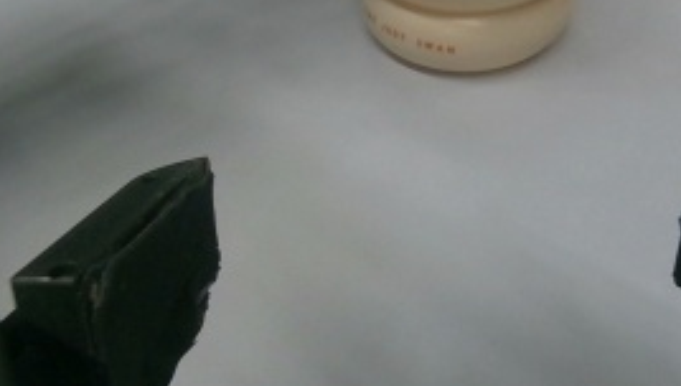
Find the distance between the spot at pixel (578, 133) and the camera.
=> Roughly 22.0 centimeters.
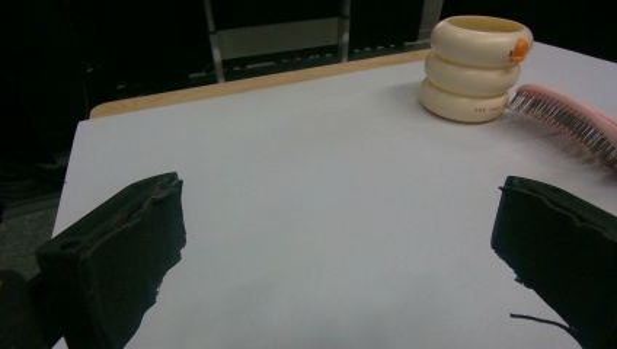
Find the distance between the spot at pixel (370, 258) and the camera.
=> Roughly 22.0 centimeters.
